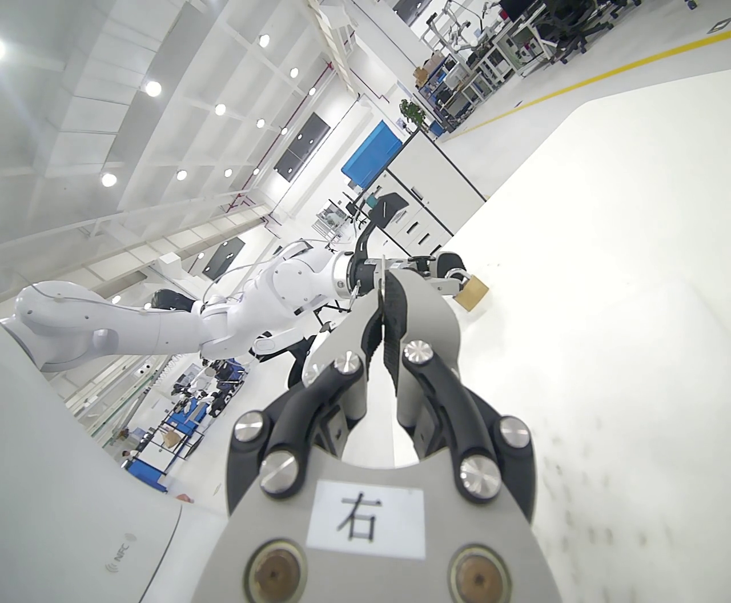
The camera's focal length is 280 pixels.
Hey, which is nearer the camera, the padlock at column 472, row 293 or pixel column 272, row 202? padlock at column 472, row 293
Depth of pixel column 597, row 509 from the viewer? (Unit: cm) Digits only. 15
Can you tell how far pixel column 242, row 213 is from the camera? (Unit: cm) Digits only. 609
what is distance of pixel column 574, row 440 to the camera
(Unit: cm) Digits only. 19
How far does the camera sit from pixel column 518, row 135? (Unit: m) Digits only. 2.90
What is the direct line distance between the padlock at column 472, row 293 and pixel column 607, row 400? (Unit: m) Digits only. 0.21
